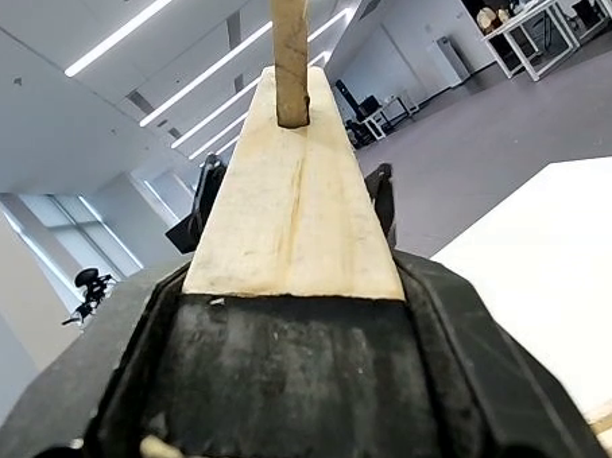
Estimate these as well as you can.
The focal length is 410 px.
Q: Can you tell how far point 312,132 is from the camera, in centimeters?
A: 11.2
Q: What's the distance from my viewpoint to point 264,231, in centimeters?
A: 8.3
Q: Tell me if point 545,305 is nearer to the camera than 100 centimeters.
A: Yep
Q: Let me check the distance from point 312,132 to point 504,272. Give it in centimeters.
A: 49.6
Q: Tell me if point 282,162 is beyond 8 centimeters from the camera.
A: Yep
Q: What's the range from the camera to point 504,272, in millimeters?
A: 530
